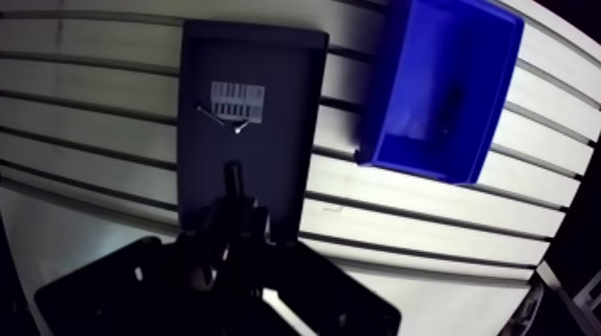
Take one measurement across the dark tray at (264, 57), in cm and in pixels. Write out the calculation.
Actual size ≈ 12.8 cm
Edge pixels: (178, 122), (313, 134)
Size in pixels = √((313 - 178)² + (134 - 122)²) = 136 px
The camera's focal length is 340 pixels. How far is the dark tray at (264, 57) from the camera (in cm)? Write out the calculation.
Distance = focal length · actual size / size in pixels = 340 · 12.8 / 136 = 32.0 cm
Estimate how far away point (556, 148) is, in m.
0.334
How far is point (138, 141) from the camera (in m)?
0.337
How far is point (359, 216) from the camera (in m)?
0.372
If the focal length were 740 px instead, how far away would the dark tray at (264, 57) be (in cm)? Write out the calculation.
Distance = focal length · actual size / size in pixels = 740 · 12.8 / 136 = 69.6 cm
